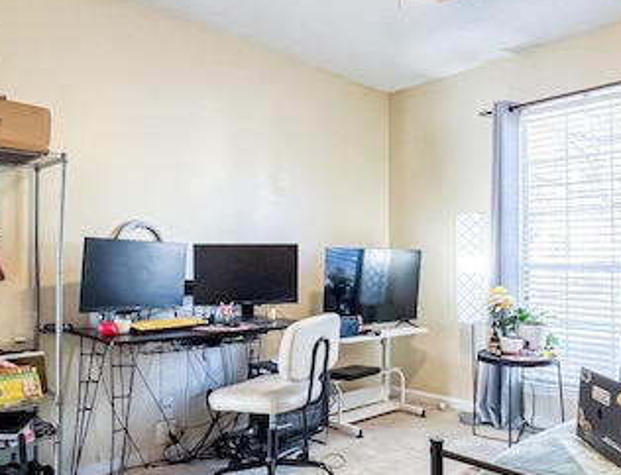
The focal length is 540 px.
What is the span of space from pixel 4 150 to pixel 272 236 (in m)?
1.86

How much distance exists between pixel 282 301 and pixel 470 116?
2162mm

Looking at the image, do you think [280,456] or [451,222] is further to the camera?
[451,222]

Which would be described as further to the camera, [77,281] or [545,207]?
[545,207]

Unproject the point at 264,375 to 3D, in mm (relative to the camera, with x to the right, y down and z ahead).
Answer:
(-266, 856, 3317)

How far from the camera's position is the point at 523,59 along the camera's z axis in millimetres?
3936

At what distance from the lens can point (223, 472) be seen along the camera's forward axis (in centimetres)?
283

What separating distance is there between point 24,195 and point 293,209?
5.91 feet

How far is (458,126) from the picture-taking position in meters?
4.37

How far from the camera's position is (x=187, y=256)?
3.42 metres

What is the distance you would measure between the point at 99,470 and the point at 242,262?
1.43 meters

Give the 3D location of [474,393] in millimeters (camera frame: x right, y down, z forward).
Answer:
(1198, 1132, 3740)

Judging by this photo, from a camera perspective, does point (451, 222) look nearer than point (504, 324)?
No

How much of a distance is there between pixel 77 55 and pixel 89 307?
4.65 feet

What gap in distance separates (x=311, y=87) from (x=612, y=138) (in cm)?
226

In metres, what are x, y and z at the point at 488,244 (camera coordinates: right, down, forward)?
(1.36, 0.06, 3.94)

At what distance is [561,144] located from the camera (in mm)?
3742

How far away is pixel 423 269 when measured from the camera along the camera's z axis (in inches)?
180

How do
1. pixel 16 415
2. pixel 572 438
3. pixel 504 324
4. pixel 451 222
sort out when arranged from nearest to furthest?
pixel 572 438, pixel 16 415, pixel 504 324, pixel 451 222

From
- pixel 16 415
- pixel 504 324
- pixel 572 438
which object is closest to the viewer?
pixel 572 438

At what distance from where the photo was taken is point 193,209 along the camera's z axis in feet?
11.8

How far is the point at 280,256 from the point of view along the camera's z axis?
362 centimetres

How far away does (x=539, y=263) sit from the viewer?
382 centimetres
